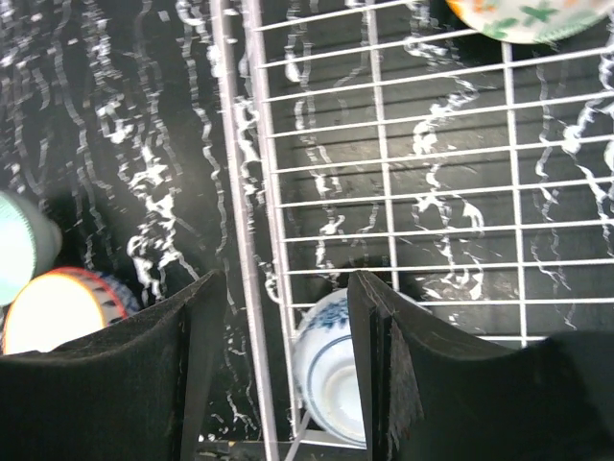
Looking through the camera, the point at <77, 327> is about 12.1 inches away.
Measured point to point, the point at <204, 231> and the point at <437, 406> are 12.4 inches apart.
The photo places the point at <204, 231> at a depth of 13.9 inches.
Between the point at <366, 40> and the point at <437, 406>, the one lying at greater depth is the point at <366, 40>.
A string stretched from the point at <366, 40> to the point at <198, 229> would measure 8.6 inches.
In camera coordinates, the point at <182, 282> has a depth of 14.4 inches.
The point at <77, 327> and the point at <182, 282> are 3.7 inches apart.
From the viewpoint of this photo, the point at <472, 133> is 11.5 inches away.
